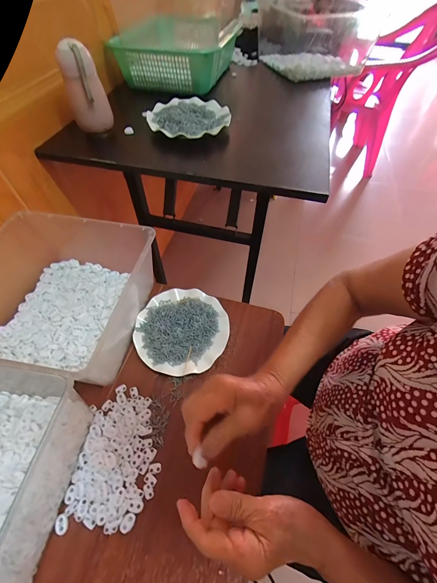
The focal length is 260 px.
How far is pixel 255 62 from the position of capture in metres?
0.901

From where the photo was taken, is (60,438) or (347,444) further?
(60,438)

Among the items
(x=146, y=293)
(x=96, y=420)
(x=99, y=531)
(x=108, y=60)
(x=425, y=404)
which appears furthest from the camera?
(x=108, y=60)

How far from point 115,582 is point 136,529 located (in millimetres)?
55

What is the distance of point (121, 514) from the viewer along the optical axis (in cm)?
36.6

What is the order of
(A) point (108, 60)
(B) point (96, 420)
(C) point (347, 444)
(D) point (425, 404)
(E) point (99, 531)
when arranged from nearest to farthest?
1. (D) point (425, 404)
2. (C) point (347, 444)
3. (E) point (99, 531)
4. (B) point (96, 420)
5. (A) point (108, 60)

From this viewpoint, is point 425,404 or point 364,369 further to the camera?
point 364,369

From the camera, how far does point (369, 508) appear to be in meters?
0.280

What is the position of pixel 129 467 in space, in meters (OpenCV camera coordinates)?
(-0.136, 0.271, 0.399)

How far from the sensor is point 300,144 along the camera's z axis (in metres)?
0.540

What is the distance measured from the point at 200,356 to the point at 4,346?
37.5 centimetres

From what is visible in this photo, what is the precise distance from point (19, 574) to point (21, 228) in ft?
1.809

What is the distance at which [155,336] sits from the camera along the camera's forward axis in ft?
1.656

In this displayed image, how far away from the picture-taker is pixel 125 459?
40.4 centimetres

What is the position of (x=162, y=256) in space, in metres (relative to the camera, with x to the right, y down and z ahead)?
(-0.230, -0.146, 1.075)

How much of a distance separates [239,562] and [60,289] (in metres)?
0.556

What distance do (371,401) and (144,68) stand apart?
0.887 meters

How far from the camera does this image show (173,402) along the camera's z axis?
1.497ft

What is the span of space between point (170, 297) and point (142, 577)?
0.428m

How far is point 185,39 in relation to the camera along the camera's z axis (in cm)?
97.0

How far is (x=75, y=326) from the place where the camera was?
0.501 metres

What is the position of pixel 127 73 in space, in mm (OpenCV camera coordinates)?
(-250, -597, 712)
